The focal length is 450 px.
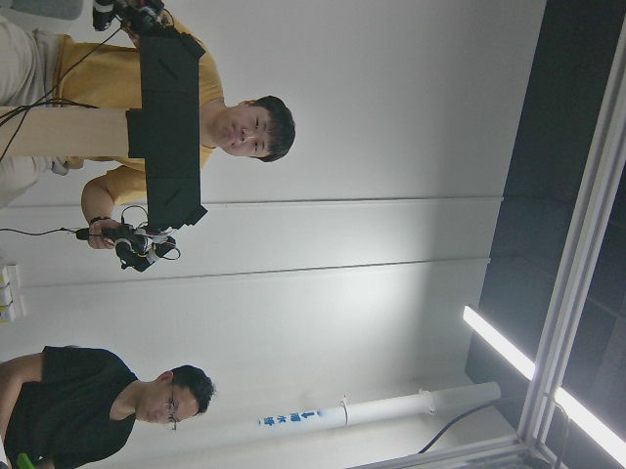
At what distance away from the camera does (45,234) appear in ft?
7.39

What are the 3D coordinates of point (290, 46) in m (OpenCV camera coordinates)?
(-0.116, -0.948, 2.256)

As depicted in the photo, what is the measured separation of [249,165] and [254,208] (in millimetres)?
239

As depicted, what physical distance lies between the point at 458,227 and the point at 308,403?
1.52 m

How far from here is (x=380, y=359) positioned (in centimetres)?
310.1

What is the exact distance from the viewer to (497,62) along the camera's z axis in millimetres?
2582

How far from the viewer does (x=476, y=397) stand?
2.95m

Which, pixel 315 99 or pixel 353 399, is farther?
pixel 353 399

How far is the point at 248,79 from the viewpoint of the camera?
2262 mm

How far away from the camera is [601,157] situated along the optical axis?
623 millimetres

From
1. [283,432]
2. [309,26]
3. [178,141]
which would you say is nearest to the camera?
[178,141]

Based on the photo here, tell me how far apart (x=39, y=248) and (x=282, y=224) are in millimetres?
1235

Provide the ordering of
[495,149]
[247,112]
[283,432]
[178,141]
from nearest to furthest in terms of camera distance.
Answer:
[178,141] < [247,112] < [283,432] < [495,149]

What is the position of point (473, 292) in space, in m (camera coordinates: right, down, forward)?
(1.103, 0.382, 3.131)

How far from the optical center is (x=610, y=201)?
2.144 feet

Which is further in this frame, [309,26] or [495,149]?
[495,149]

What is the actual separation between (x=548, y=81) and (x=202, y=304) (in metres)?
2.43

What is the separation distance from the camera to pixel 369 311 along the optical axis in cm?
293.9

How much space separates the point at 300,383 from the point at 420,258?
112.6cm

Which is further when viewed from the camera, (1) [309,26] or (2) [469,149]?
(2) [469,149]

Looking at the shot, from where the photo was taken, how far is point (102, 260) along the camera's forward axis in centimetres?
236.7

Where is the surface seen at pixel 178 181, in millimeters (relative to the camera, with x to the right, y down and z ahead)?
(-306, -127, 1033)

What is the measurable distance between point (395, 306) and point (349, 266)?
46.5 cm
